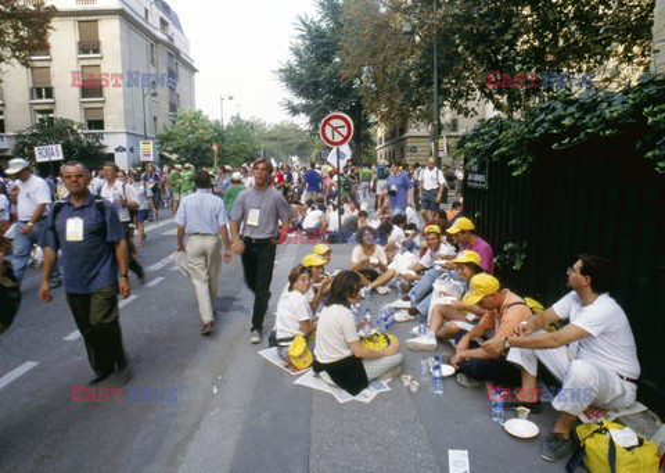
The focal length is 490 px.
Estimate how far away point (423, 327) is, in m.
5.64
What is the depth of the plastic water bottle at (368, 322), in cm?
570.7
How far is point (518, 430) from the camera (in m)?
3.54
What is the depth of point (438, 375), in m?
4.26
